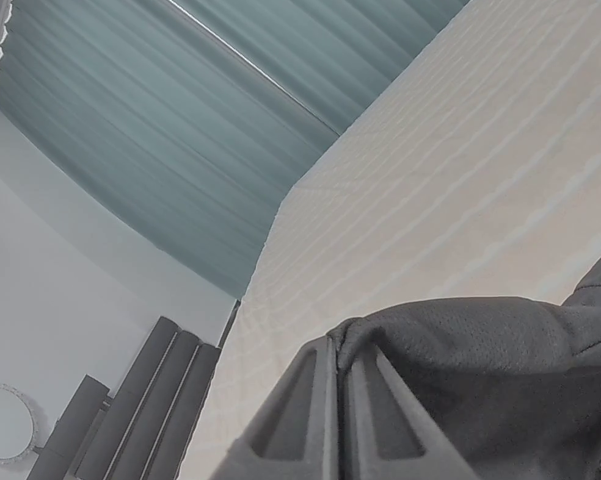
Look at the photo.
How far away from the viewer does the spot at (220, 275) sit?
99.6 inches

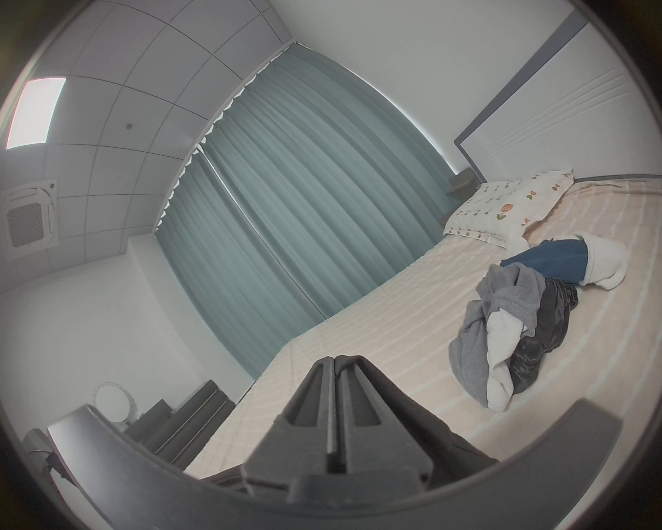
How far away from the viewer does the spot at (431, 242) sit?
54.0 inches

